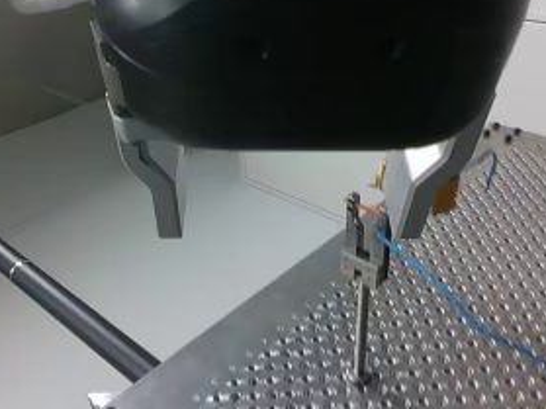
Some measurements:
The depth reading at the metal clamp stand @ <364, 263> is 0.40 metres.
